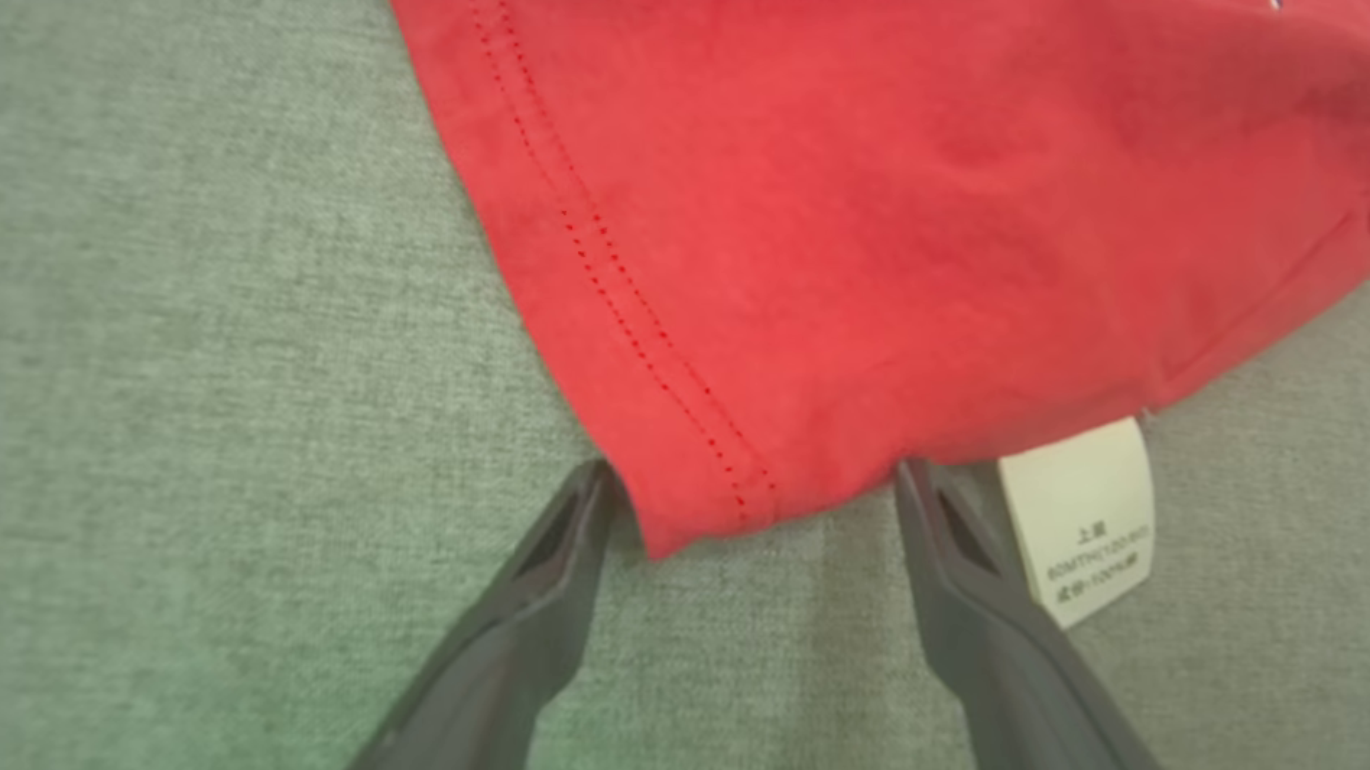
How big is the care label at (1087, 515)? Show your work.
Actual span ≈ 2.9 cm
Opposite edges: (1066, 440), (1111, 600)
Span in pixels = √((1111 − 1066)² + (600 − 440)²) = 166 px
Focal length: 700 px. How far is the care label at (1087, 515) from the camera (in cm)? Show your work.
Distance = focal length × actual span / span in pixels = 700 × 2.9 / 166 = 12.2 cm
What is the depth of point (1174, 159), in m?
0.143
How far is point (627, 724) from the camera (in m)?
0.094
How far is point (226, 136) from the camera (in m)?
0.102
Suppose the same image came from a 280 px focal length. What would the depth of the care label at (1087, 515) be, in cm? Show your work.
Distance = focal length × actual span / span in pixels = 280 × 2.9 / 166 = 4.9 cm
